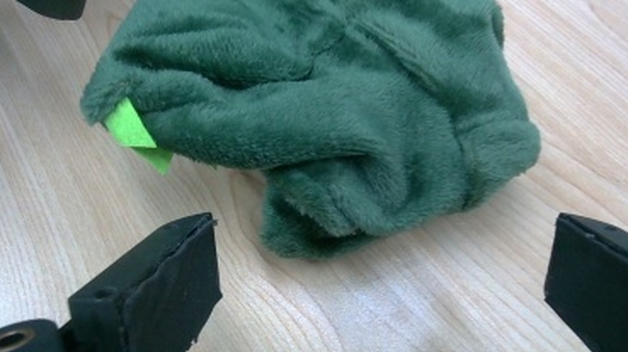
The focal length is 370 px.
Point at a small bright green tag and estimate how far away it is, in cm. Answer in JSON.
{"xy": [137, 135], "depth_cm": 11.3}
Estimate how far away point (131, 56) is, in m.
0.119
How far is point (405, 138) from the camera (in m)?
0.127
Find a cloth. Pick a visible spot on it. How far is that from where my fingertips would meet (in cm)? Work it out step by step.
Where the fingertips would meet: at (379, 225), depth ≈ 11.2 cm
Cloth: at (331, 111), depth ≈ 11.4 cm
Forward = object depth - fingertip depth = 11.4 - 11.2 = 0.2 cm
Right of the fingertips ≈ -1.5 cm
Down from the fingertips ≈ -3.5 cm
Straight-line distance = √(forward² + right² + down²) = √(0.2² + (-1.5)² + (-3.5)²) = 3.8 cm
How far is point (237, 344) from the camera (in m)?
0.132
